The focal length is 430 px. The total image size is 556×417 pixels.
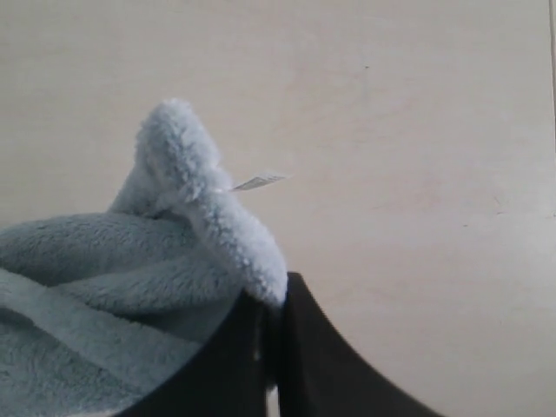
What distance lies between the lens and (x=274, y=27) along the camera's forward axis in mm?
329

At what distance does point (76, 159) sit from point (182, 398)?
10.21 inches

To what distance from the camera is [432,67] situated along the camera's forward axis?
0.363 metres

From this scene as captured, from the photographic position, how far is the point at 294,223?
32.2 centimetres

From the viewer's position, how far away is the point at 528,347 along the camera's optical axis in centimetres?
36.5

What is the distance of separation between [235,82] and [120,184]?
0.363ft

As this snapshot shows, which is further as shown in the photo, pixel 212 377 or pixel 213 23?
pixel 213 23

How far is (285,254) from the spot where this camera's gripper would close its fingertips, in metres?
0.199

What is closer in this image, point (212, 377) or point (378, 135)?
point (212, 377)

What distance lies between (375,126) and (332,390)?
0.985 ft

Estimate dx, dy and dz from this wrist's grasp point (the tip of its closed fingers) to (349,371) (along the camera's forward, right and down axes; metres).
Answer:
(-0.048, 0.013, -0.001)

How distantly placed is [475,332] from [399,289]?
0.077 metres

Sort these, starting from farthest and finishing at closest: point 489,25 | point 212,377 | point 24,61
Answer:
point 489,25
point 24,61
point 212,377

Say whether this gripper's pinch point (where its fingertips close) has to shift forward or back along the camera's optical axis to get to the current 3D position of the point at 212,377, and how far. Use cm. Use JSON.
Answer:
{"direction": "back", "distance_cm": 5.2}

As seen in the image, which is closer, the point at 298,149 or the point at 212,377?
the point at 212,377

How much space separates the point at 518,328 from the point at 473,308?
46 millimetres

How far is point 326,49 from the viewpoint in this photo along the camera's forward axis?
13.36 inches

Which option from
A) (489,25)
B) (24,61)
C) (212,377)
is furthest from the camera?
(489,25)

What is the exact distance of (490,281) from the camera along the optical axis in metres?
0.361

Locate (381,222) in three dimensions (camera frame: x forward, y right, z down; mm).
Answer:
(340, 83, 26)

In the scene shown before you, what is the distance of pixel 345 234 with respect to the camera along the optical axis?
33.1cm

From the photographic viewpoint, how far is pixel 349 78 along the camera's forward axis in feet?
1.125

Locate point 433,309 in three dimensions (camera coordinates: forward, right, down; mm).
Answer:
(346, 126, 96)

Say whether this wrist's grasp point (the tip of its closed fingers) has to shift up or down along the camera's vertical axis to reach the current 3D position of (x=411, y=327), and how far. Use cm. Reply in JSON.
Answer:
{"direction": "down", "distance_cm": 7.6}

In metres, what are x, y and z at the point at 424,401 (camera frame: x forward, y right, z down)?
(0.338, 0.115, 0.166)

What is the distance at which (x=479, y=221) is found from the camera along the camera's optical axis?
363 mm

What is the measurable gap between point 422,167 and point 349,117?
74 millimetres
